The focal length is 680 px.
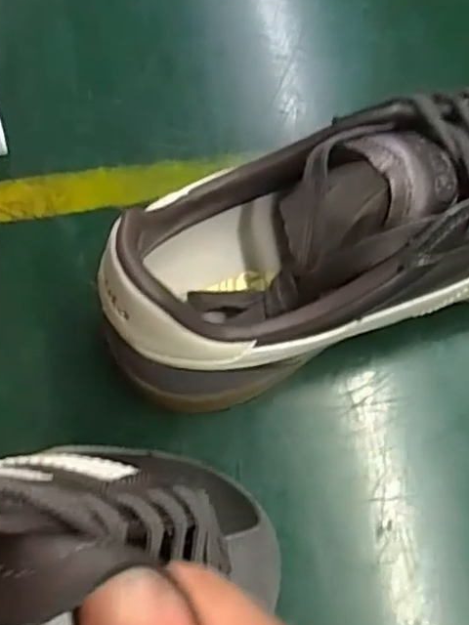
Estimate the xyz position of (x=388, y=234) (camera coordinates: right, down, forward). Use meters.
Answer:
(0.048, -0.024, 0.220)

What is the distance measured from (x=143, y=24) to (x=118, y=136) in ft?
0.211

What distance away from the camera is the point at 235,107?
0.348m

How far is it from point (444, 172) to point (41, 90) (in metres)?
0.201

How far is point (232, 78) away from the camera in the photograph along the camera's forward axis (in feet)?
1.164

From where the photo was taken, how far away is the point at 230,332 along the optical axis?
22.1 cm

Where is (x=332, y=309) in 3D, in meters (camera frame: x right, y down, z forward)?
(0.032, -0.001, 0.227)

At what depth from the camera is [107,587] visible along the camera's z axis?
9.9 cm

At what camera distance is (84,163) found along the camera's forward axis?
32.2 centimetres

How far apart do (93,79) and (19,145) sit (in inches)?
1.96

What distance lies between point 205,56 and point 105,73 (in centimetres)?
5.4

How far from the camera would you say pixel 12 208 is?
1.028 ft

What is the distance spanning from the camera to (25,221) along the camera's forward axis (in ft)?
1.021

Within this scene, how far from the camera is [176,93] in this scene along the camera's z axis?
34.3cm

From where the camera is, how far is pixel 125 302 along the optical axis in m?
0.208

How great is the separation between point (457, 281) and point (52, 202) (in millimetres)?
182

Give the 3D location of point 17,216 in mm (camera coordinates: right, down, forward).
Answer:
(-101, -44, 312)

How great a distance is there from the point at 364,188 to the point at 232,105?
0.125 meters
